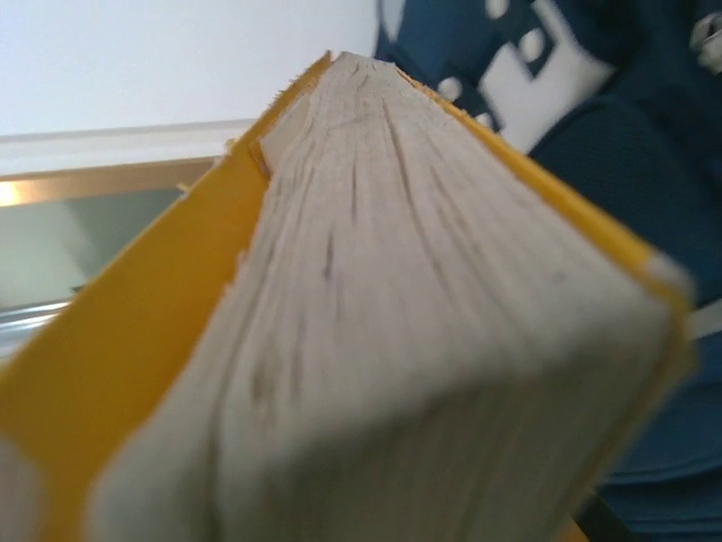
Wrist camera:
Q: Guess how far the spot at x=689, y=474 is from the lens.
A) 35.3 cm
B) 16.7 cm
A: B) 16.7 cm
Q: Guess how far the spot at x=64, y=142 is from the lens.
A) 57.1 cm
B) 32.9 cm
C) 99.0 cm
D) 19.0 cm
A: A) 57.1 cm
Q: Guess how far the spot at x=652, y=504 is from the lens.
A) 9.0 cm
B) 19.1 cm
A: B) 19.1 cm
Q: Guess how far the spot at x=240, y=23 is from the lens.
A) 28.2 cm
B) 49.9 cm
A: B) 49.9 cm
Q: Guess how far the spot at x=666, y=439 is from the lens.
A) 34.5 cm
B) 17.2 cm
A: B) 17.2 cm
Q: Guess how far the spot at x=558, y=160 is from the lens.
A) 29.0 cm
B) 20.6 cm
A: B) 20.6 cm
